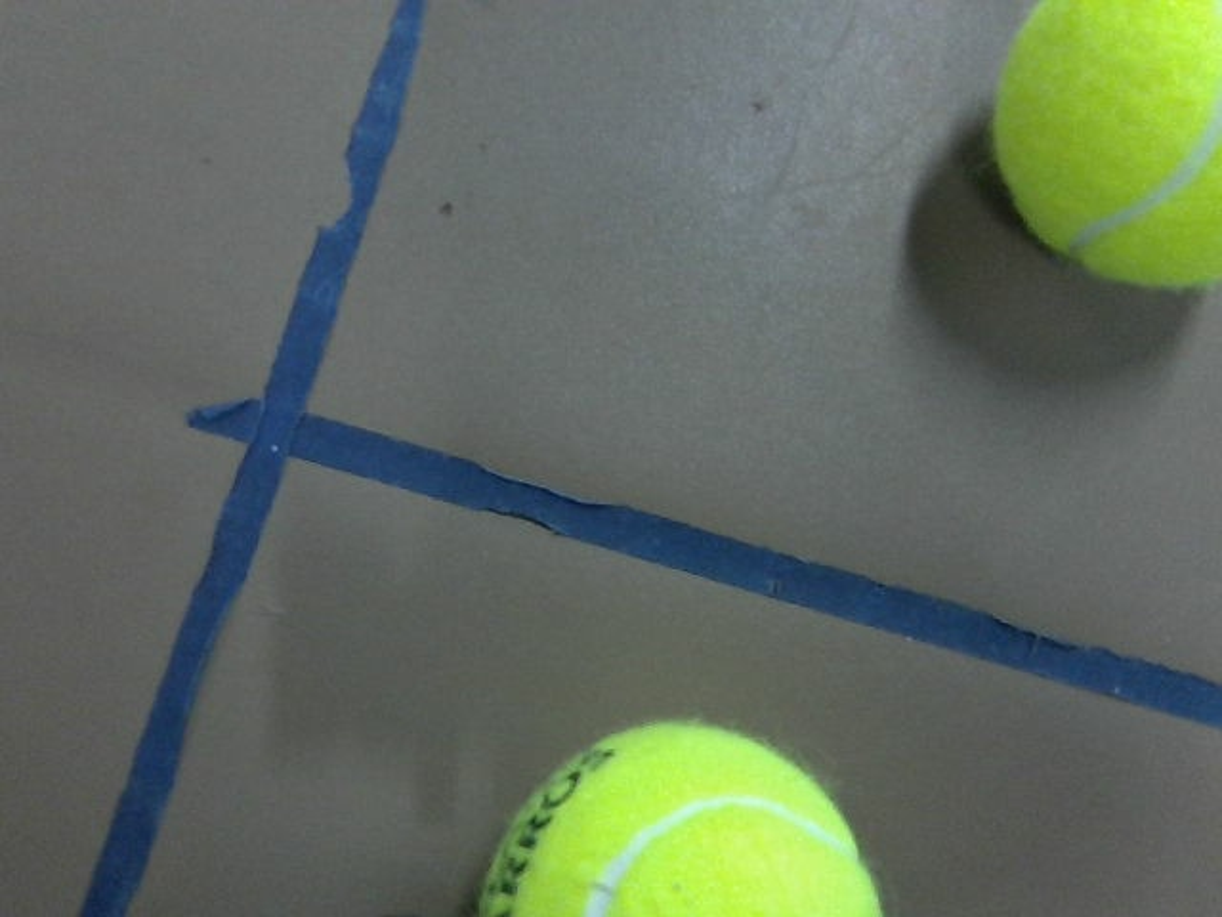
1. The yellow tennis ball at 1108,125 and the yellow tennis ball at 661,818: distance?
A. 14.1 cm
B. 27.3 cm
A.
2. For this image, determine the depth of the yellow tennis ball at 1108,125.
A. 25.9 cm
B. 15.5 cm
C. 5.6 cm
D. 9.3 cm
B.
